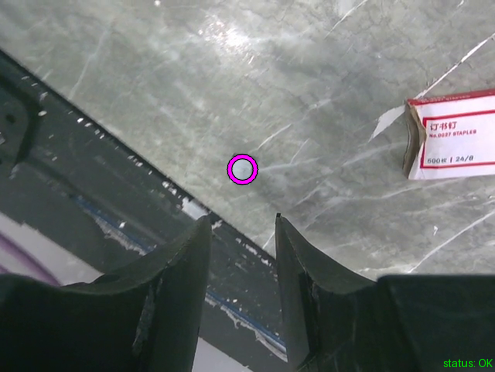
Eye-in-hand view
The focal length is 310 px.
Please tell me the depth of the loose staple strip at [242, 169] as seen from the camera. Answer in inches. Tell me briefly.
7.0 inches.

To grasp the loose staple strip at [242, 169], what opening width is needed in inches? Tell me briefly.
Around 0.5 inches, I'd say.

